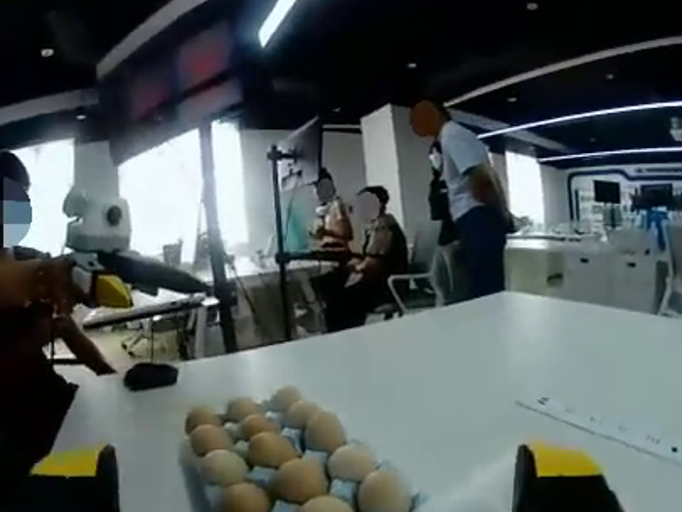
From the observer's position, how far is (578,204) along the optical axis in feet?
18.446

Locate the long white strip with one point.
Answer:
[610, 430]

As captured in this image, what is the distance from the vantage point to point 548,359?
504mm

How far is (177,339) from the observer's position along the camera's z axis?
2.216 m

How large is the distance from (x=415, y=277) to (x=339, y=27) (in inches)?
94.12

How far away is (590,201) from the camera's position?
17.572 ft

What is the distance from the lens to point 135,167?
12.383ft

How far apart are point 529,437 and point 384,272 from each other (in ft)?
6.442

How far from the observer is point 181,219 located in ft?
13.076

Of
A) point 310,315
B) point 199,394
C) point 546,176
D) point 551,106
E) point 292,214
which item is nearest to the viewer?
point 199,394

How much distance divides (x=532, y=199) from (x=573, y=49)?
344.1 centimetres

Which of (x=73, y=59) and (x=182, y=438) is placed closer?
(x=182, y=438)

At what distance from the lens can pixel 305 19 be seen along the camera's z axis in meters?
2.666

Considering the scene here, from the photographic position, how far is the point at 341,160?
5.037 m

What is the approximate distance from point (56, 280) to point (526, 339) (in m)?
0.763

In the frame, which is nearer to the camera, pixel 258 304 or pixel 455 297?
pixel 455 297

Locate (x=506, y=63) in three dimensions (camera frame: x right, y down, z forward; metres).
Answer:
(1.880, -2.201, 3.267)

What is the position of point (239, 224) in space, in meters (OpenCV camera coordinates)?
(-1.256, -0.401, 4.302)
